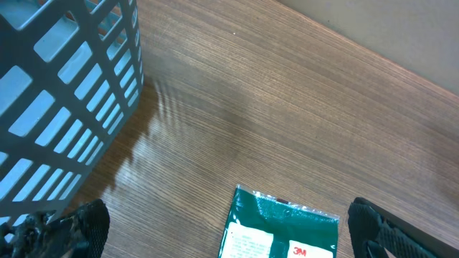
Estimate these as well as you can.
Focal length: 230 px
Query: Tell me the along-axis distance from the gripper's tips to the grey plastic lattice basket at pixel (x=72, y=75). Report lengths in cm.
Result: 7.3 cm.
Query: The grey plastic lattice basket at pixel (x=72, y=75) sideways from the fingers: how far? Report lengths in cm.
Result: 9.8 cm left.
